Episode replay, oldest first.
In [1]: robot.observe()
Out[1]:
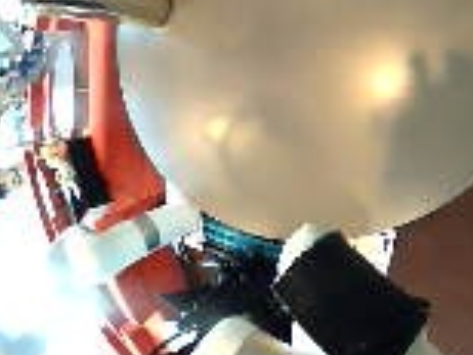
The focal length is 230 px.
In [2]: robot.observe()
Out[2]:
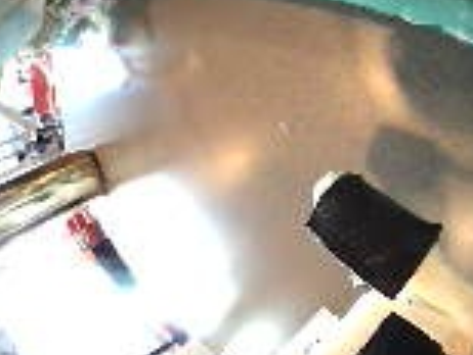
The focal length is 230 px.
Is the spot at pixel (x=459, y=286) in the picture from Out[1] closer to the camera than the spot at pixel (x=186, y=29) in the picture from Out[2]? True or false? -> False.
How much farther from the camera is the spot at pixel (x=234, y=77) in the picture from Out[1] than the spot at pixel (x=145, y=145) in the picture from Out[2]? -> 144 mm.
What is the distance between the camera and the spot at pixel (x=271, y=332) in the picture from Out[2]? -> 211 mm.
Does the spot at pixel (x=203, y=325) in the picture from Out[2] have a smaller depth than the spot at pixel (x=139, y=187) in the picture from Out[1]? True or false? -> True.
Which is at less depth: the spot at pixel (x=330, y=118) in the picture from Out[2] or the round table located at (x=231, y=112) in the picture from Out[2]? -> The spot at pixel (x=330, y=118) in the picture from Out[2].
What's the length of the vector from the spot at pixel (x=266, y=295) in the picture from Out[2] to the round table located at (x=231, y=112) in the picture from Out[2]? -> 151 mm.
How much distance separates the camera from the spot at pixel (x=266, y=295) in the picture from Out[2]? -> 185 mm.
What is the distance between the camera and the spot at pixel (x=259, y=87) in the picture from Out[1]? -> 341 mm.
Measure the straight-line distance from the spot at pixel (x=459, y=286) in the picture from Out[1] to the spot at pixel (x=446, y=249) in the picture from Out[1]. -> 250 mm.
